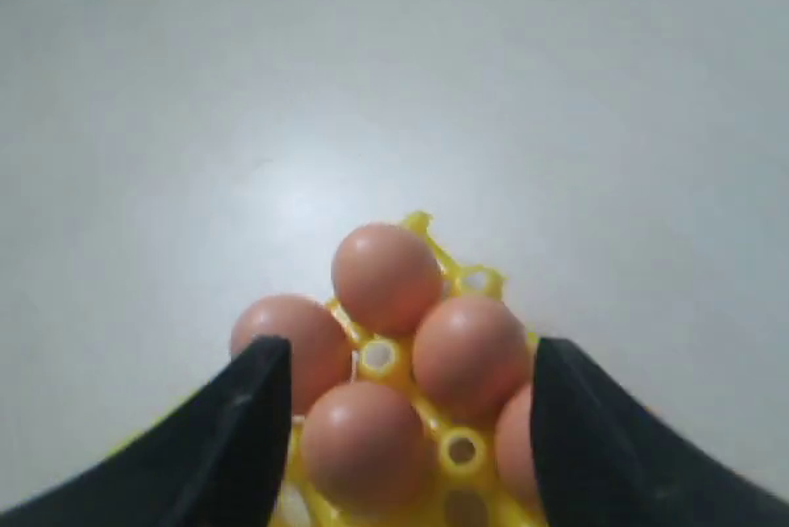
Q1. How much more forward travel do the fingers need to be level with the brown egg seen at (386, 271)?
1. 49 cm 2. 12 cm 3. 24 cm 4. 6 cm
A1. 2

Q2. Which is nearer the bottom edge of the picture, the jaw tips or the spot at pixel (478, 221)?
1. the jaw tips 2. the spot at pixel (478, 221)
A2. 1

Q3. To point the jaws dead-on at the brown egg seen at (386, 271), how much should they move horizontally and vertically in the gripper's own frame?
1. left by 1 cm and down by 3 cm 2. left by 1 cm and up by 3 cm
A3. 1

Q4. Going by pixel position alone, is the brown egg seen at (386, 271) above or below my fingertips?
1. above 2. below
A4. 1

